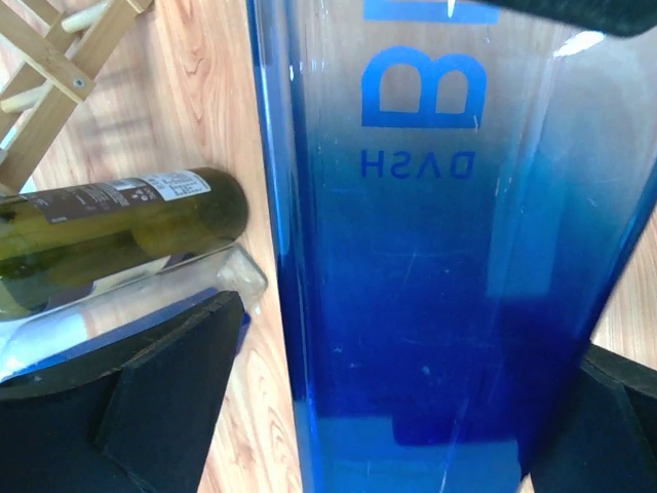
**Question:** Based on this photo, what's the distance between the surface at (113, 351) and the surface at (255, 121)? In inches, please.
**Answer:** I get 12.2 in.

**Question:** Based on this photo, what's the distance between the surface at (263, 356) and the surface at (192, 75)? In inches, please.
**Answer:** I get 10.7 in.

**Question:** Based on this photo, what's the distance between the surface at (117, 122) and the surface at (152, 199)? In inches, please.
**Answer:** I get 7.7 in.

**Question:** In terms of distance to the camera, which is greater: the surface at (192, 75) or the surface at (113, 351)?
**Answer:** The more distant is the surface at (192, 75).

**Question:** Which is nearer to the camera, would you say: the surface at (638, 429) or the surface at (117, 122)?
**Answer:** The surface at (638, 429), it seems.

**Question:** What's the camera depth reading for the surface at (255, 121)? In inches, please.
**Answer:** About 14.9 in.

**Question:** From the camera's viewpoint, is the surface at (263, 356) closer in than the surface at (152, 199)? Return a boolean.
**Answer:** false

